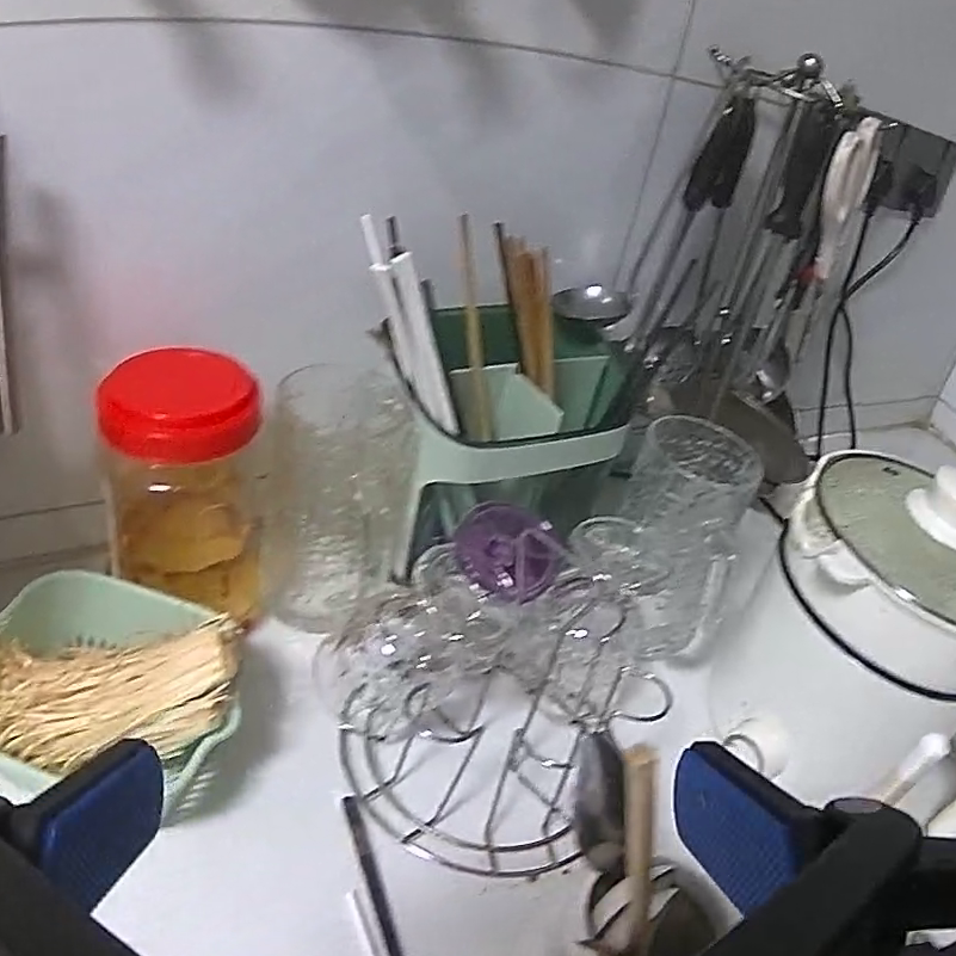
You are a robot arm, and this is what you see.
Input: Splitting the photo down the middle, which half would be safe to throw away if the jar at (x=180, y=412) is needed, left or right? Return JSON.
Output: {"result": "right"}
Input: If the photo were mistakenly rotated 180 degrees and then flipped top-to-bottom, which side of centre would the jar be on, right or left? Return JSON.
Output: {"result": "right"}
